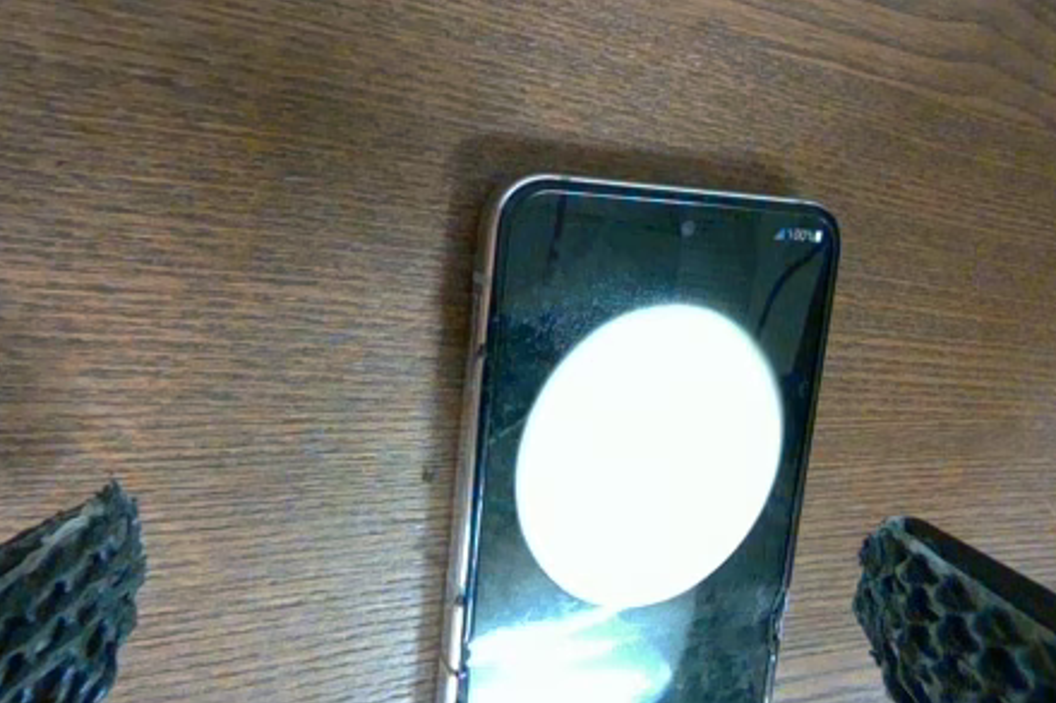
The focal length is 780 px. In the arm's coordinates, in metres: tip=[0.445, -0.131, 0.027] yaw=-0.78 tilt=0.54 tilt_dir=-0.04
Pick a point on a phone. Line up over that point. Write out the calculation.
Phone: at (651, 286)
Spot straight below the gripper: (422, 461)
Error right in the image ≈ 0.037 m
Error up in the image ≈ 0.028 m
Image right, in the arm's axes = (cos(yaw), sin(yaw)) = (cos(-0.78), sin(-0.78)) = (0.711, -0.703)
Image up, in the arm's axes = (-sin(yaw), cos(yaw)) = (0.703, 0.711)
Move = error right * image right + error up * image up = 0.037 * (0.711, -0.703) + 0.028 * (0.703, 0.711) = (0.046, -0.006) m
New position = tip + move = (0.445, -0.131) + (0.046, -0.006) = (0.491, -0.137) m
Length of the move = sqrt(0.046^2 + (-0.006)^2) = 0.046 m
Already lined up (within 0.02 m)? 0.046 >= 0.02, so no
